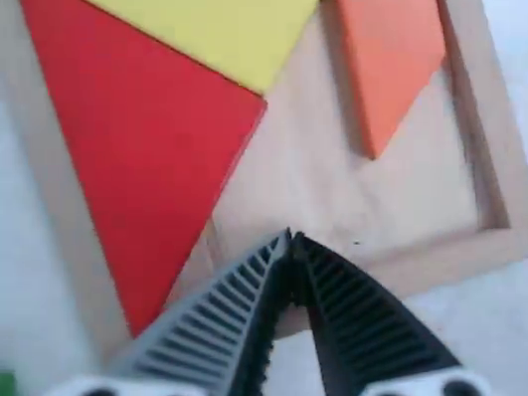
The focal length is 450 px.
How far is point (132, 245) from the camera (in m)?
0.112
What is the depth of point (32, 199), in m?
0.115
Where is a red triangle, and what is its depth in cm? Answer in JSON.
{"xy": [157, 127], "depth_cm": 11.2}
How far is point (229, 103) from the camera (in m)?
0.114
